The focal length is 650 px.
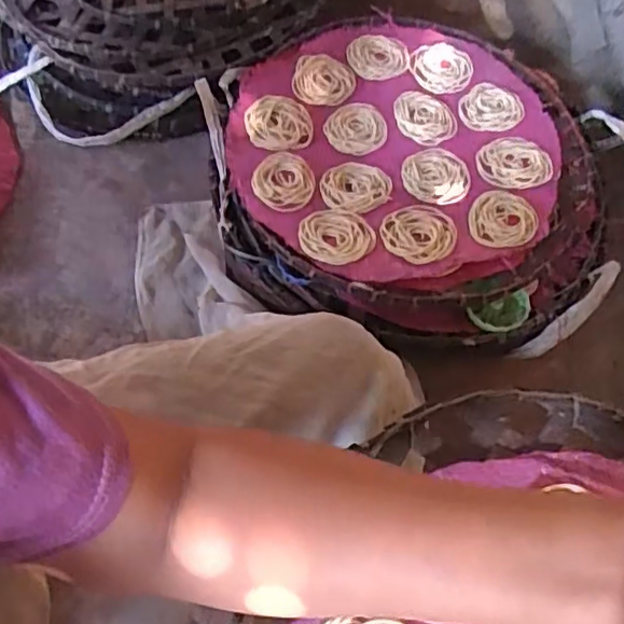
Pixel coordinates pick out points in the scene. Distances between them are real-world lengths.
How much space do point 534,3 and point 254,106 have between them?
23.31 inches

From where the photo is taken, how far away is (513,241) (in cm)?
65.4

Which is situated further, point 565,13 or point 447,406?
point 565,13

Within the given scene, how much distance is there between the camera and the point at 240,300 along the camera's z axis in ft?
2.239

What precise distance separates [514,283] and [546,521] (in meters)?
0.387

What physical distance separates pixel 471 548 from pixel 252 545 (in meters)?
0.097

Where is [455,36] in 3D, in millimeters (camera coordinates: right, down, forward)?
(172, -331, 778)

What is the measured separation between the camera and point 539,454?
0.430 metres

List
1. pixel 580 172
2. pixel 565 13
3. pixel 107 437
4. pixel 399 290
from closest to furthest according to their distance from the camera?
pixel 107 437
pixel 399 290
pixel 580 172
pixel 565 13

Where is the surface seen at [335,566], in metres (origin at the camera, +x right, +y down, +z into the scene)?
(0.010, 0.113, 0.294)

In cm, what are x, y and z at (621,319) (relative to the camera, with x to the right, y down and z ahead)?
(36.5, 0.8, 77.9)

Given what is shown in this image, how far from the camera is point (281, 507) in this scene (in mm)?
301

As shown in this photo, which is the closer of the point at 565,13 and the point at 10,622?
the point at 10,622

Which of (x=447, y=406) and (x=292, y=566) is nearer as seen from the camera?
(x=292, y=566)

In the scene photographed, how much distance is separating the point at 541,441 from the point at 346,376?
14.1 centimetres

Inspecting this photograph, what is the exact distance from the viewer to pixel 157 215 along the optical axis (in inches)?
30.10

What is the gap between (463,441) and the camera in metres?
0.434

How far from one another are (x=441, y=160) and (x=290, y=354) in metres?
0.327

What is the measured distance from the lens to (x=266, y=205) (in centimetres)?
65.0

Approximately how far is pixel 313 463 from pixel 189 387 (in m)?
0.174

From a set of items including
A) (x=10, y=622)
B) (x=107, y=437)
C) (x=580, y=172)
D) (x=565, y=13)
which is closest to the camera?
(x=107, y=437)

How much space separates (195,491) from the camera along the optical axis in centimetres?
30.5

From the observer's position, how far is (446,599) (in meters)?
0.289
